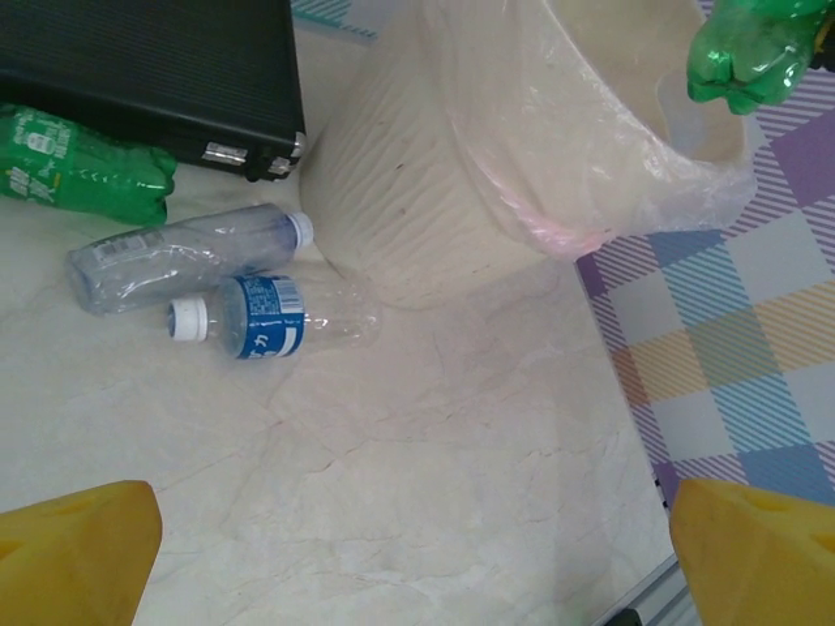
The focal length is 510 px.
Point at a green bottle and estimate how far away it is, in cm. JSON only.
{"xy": [80, 176], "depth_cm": 33.6}
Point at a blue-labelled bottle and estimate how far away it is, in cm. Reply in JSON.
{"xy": [268, 320], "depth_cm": 36.8}
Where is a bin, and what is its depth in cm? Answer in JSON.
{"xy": [392, 196], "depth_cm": 39.0}
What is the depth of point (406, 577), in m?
0.43
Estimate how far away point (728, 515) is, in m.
0.08
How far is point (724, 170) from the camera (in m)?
0.31
